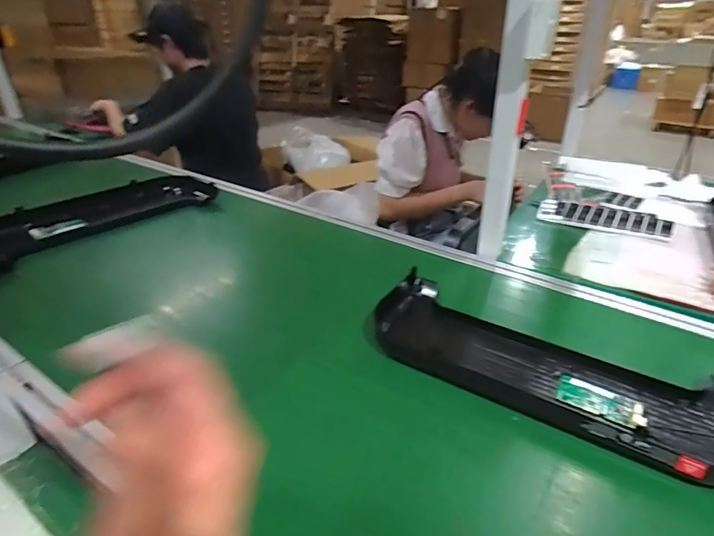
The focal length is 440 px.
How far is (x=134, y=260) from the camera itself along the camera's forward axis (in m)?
1.11

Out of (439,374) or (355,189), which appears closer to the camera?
(439,374)

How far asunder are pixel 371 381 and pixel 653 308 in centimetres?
48.7

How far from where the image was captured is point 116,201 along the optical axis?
3.482 ft

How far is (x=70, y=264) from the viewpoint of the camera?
0.98 meters

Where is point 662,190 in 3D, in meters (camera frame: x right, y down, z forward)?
(0.814, -0.207, 1.113)

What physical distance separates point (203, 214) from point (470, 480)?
893 millimetres

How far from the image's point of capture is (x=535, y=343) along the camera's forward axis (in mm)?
641

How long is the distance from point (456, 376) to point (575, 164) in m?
1.04

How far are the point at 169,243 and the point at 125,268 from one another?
0.404ft

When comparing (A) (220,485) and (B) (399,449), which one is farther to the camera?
(B) (399,449)

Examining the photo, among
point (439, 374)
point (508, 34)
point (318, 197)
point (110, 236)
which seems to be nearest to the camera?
point (439, 374)

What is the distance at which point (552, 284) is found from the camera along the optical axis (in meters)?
0.79

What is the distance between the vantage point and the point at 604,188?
116.2cm

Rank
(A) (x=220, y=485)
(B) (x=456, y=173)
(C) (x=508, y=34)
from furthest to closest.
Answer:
(B) (x=456, y=173), (C) (x=508, y=34), (A) (x=220, y=485)

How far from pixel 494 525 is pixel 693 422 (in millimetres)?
394

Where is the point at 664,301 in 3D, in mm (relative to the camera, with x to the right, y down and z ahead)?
(521, 56, 709)

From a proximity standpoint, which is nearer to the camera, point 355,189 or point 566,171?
point 566,171

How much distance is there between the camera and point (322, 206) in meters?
1.68

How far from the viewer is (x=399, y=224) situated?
4.778ft

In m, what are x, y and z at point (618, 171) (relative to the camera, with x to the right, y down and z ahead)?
(0.783, -0.288, 1.259)

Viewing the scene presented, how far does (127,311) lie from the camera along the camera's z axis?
3.966 feet

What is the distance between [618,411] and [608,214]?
2.004 ft
